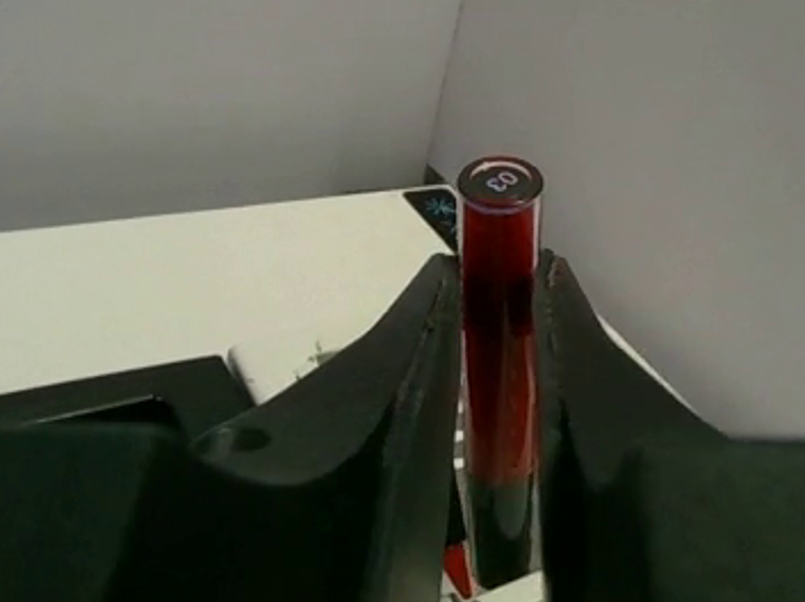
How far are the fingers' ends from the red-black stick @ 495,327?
0.8 centimetres
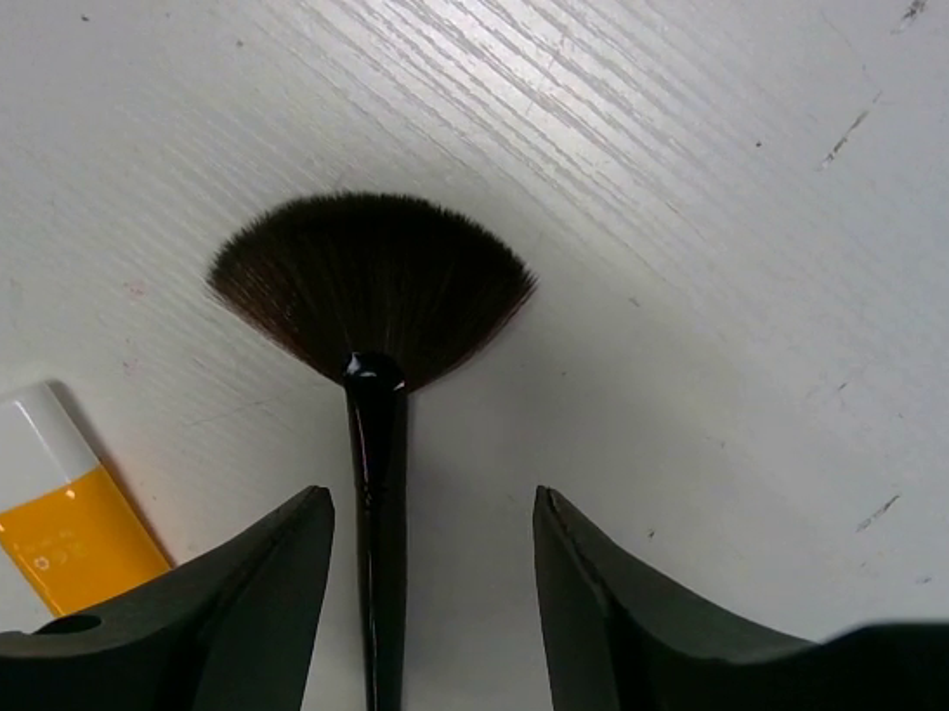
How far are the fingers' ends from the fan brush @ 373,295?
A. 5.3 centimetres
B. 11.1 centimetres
A.
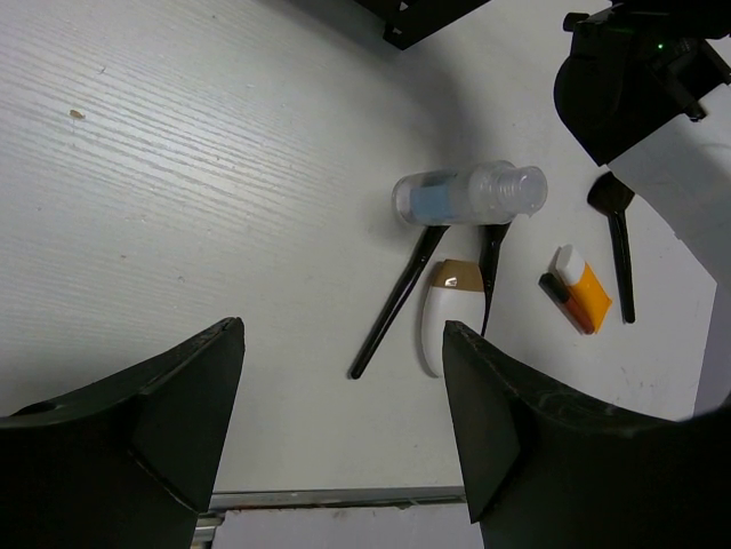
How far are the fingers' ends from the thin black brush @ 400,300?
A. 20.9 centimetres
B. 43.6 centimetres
A.
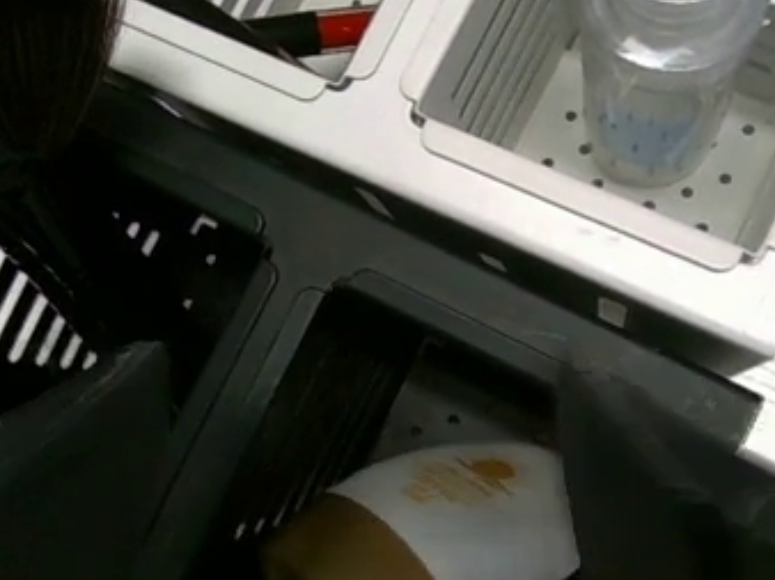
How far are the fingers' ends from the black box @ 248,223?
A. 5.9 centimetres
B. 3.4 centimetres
A.
